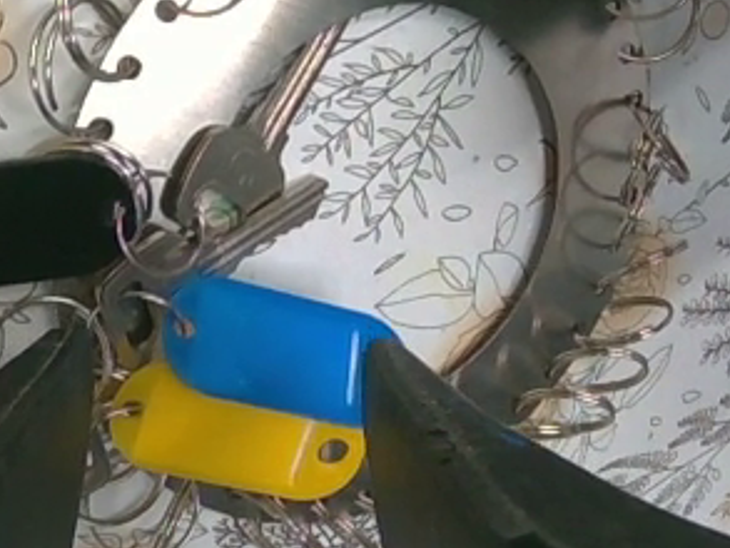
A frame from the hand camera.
[INFO] the yellow tag seen at x=215, y=442 or point x=726, y=215 nearer camera: the yellow tag seen at x=215, y=442
[INFO] point x=447, y=232 distance to camera: 8 inches
[INFO] point x=427, y=332/point x=100, y=110 closer to camera: point x=100, y=110
[INFO] the blue tag seen at x=272, y=349 ↔ point x=427, y=332 distance: 2 inches
[INFO] foreground pick, the blue tag seen at x=272, y=349 vs point x=355, y=262: the blue tag seen at x=272, y=349
[INFO] point x=342, y=178 depth estimate: 8 inches
[INFO] point x=188, y=193 distance from lens: 7 inches
